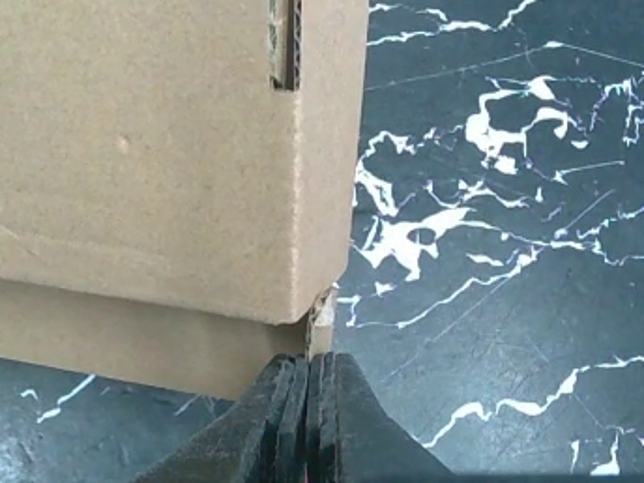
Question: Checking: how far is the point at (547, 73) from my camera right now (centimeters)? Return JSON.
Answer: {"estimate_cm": 26.9}

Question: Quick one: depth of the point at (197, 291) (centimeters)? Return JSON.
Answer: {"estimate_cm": 13.5}

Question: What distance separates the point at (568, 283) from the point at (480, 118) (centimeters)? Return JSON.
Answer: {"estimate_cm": 6.5}

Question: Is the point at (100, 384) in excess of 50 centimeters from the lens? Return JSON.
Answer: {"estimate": false}

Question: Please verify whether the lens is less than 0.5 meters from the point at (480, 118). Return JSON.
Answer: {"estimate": true}

